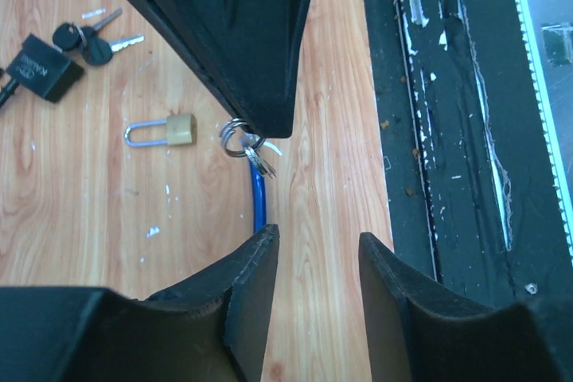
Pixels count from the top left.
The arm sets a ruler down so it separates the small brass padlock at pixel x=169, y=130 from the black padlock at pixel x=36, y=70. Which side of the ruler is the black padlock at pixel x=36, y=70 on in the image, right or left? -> left
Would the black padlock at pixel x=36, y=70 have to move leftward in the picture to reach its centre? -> no
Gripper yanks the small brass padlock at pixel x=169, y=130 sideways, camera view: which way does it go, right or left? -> right
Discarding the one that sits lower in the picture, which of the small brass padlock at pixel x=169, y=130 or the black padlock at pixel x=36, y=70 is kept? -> the black padlock
